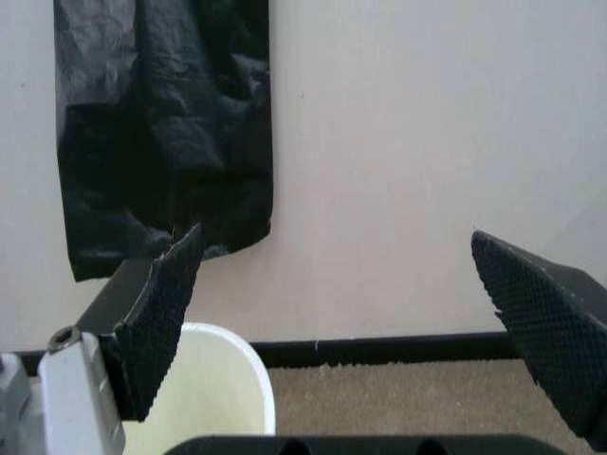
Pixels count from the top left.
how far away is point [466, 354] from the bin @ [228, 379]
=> roughly 53.3cm
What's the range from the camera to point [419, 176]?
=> Looks like 55.9cm.
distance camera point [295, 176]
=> Close to 57.0cm.
